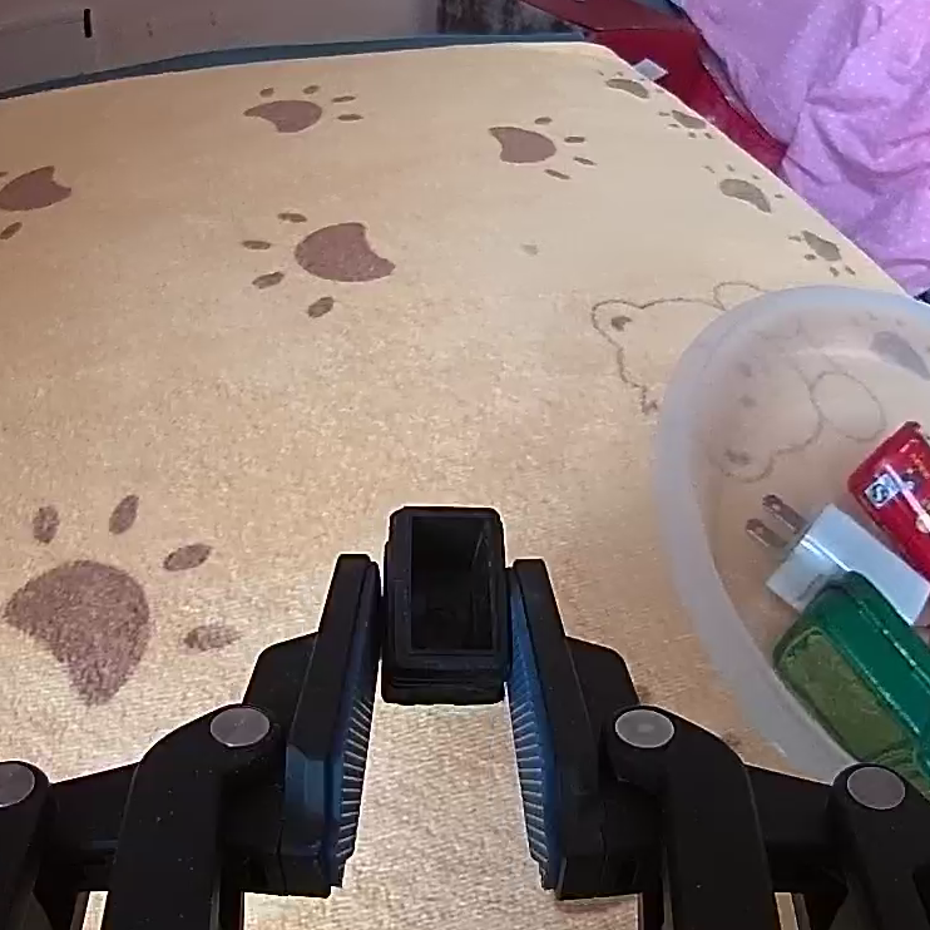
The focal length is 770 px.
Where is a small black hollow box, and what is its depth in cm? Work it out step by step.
Position in the image: (444, 627)
Edge pixels: (445, 506), (445, 705)
Size in the image = 705 - 506 = 199 px
True size ≈ 3.1 cm
Distance = focal length × true size / size in the image = 770 × 3.1 / 199 = 12.0 cm
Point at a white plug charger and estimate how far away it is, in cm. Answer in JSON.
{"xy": [842, 564], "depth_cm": 18.6}
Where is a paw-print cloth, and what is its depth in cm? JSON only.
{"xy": [134, 345], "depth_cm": 26.4}
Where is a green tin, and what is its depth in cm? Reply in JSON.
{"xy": [874, 683], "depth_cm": 15.2}
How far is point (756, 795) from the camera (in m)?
0.071
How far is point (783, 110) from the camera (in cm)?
118.6
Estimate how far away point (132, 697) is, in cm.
17.4
